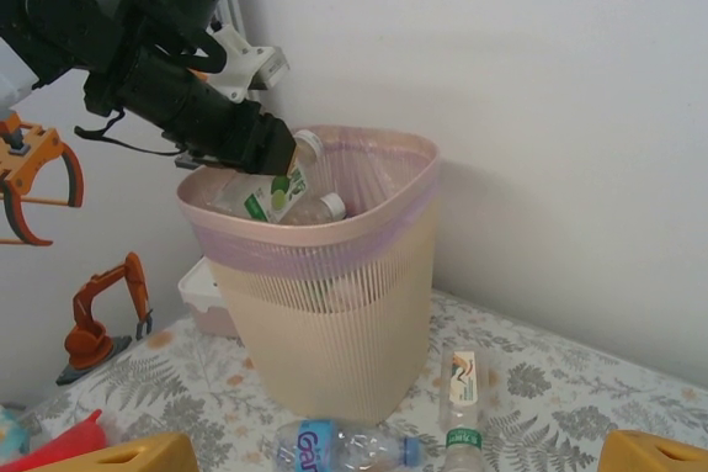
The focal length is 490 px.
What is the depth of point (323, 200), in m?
0.595
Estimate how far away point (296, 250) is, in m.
0.420
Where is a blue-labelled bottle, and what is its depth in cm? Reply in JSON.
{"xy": [328, 450], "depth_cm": 52.3}
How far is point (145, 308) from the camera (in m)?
0.841
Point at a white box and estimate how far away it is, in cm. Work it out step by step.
Position in the image: (202, 292)
Edge pixels: (190, 270), (217, 335)
Size in pixels = √((217 − 190)² + (335 − 270)²) = 70 px
Physical size ≈ 11.0 cm
Depth = focal length × physical size ÷ size in pixels = 490 × 11.0 ÷ 70 = 77.0 cm
